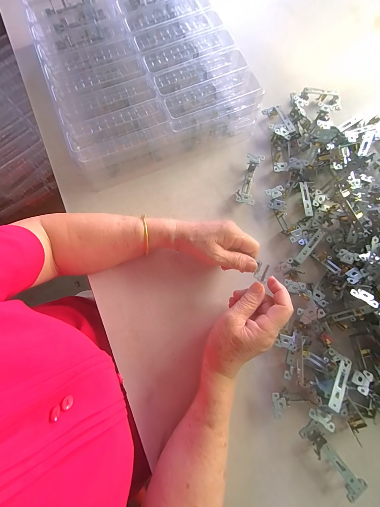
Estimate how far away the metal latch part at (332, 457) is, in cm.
30.8
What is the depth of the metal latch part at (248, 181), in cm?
41.5
